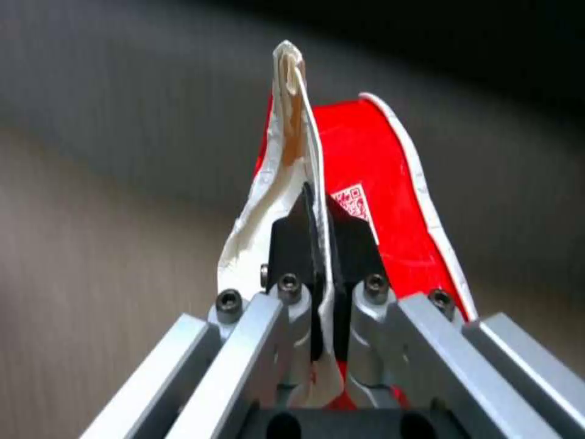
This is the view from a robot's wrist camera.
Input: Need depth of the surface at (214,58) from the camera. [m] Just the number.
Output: 0.299
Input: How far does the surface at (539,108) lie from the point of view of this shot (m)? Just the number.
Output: 0.313
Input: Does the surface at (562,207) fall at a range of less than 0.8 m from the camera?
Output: yes
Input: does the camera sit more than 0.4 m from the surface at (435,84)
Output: no
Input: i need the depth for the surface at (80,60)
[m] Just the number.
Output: 0.316
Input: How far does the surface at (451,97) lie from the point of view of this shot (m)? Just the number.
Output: 0.312
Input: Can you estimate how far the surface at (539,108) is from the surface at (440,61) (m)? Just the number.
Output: 0.117
